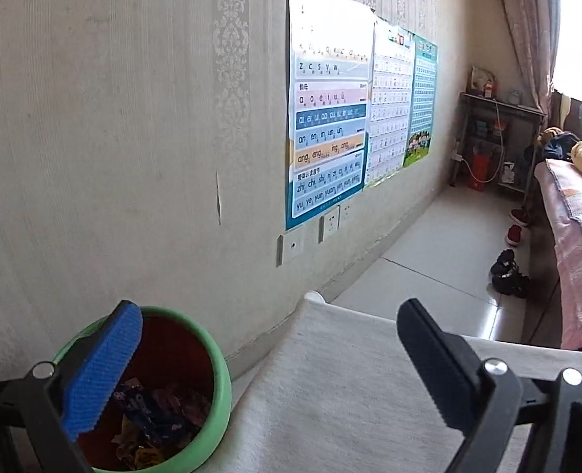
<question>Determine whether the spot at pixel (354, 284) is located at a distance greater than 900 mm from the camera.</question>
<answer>Yes.</answer>
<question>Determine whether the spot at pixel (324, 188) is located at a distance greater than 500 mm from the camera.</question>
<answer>Yes.</answer>
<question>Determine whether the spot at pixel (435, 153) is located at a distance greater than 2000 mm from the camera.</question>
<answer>No.</answer>
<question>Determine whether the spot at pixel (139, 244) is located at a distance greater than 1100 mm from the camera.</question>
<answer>No.</answer>
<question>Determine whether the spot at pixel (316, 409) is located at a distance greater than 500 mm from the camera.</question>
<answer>No.</answer>
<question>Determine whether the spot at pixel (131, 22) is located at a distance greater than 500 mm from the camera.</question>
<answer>No.</answer>
